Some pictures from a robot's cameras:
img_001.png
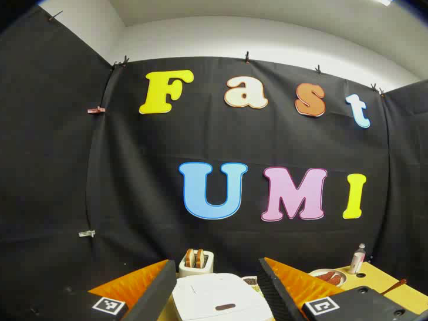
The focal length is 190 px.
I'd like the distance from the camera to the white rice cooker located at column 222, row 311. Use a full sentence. Relative to the camera, the white rice cooker located at column 222, row 311 sits at a depth of 29.5 cm.
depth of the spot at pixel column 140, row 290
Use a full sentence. The range from the camera to the spot at pixel column 140, row 290 is 8.5 cm.
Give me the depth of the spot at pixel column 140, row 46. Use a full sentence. The spot at pixel column 140, row 46 has a depth from the camera of 104.2 cm.
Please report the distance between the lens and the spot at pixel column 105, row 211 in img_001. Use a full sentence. The image puts the spot at pixel column 105, row 211 in img_001 at a depth of 82.2 cm.
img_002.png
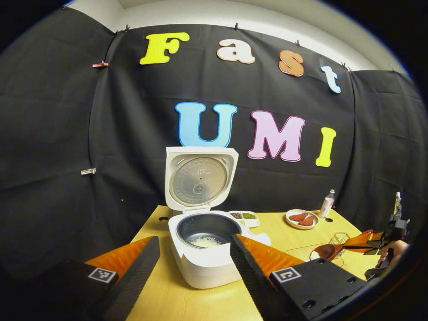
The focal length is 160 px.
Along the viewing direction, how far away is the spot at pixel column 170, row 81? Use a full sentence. The distance between the lens and the spot at pixel column 170, row 81 is 75.4 cm.
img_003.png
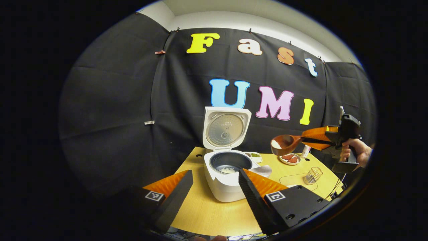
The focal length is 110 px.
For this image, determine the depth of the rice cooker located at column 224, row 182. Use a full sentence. The estimated depth of the rice cooker located at column 224, row 182 from the camera is 28.1 cm.
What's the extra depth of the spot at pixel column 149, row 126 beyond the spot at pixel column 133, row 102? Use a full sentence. How much farther the spot at pixel column 149, row 126 is than the spot at pixel column 133, row 102 from the camera: 18.9 cm.
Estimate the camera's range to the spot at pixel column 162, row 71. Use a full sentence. The camera sees the spot at pixel column 162, row 71 at a depth of 77.8 cm.
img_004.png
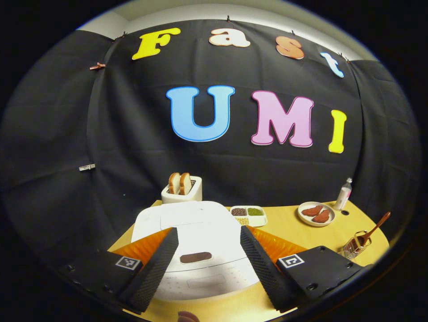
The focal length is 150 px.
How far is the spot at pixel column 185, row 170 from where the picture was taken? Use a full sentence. The spot at pixel column 185, row 170 appears at a camera distance of 69.1 cm.
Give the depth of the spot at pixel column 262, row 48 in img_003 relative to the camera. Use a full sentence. The camera is separated from the spot at pixel column 262, row 48 in img_003 by 68.8 cm.
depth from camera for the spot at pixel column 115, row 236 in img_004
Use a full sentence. In camera coordinates, the spot at pixel column 115, row 236 in img_004 has a depth of 68.3 cm.
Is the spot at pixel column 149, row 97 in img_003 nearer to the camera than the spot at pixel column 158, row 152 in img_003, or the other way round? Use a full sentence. Of the spot at pixel column 158, row 152 in img_003 and the spot at pixel column 149, row 97 in img_003, nearest the camera position is the spot at pixel column 149, row 97 in img_003.
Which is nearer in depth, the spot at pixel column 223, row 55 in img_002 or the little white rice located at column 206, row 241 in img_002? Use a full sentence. The nearer to the camera, of the spot at pixel column 223, row 55 in img_002 and the little white rice located at column 206, row 241 in img_002, is the little white rice located at column 206, row 241 in img_002.
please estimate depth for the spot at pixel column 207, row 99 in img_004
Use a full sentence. The distance from the camera to the spot at pixel column 207, row 99 in img_004 is 60.9 cm.
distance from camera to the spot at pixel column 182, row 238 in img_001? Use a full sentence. The spot at pixel column 182, row 238 in img_001 is at a depth of 83.9 cm.
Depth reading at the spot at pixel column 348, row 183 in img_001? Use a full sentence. Along the camera's viewing axis, the spot at pixel column 348, row 183 in img_001 is 85.0 cm out.
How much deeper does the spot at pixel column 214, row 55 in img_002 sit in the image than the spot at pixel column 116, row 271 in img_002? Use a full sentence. From the camera, the spot at pixel column 214, row 55 in img_002 is more distant than the spot at pixel column 116, row 271 in img_002 by 68.3 cm.
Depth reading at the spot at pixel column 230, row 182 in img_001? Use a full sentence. The camera depth at the spot at pixel column 230, row 182 in img_001 is 87.7 cm.
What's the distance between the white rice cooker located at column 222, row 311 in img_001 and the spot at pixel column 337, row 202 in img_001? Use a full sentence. In the real scene, the white rice cooker located at column 222, row 311 in img_001 and the spot at pixel column 337, row 202 in img_001 are separated by 85.7 cm, point to point.
